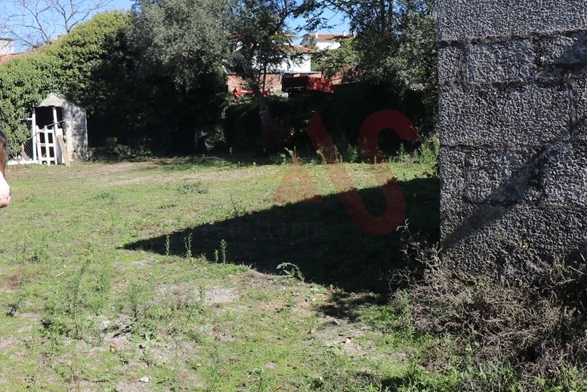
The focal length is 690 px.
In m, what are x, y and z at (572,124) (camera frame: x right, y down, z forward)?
(1.83, -0.47, 4.48)

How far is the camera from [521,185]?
4.73 meters

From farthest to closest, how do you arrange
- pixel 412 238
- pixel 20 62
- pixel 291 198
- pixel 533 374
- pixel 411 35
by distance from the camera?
pixel 20 62 > pixel 411 35 > pixel 291 198 > pixel 412 238 > pixel 533 374

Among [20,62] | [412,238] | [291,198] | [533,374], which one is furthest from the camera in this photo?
[20,62]

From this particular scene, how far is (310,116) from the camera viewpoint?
76.1 ft

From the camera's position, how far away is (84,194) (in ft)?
47.4

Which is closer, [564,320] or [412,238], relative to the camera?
[564,320]

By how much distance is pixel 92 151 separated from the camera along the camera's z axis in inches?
1014

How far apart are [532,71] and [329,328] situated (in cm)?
239

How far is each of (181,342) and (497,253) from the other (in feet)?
7.91

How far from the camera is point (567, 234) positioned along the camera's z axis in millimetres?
4552

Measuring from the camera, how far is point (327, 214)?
9708 mm

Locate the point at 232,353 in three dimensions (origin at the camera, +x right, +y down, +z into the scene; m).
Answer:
(-0.43, 1.11, 4.92)

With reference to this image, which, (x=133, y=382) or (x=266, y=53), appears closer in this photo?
(x=133, y=382)

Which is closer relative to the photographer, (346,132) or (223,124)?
(346,132)

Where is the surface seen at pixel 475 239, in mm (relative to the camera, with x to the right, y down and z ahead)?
(1317, 311, 4983)

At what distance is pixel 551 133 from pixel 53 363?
3783 millimetres

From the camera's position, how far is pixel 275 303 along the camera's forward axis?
5975 millimetres

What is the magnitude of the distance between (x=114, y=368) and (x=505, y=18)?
3647mm

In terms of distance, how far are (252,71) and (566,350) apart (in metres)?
22.4

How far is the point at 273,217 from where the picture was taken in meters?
9.80

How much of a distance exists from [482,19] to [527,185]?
1.23 m

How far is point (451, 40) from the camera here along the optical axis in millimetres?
5064
